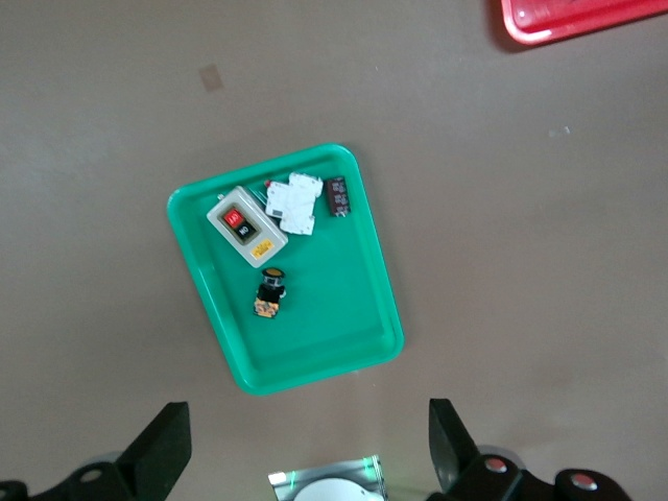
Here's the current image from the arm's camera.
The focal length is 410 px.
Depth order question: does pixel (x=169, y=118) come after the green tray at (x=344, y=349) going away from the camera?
No
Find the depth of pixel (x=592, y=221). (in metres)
0.594
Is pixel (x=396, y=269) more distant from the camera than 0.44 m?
Yes
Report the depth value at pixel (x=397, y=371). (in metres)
0.649
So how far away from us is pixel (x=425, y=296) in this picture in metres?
0.615
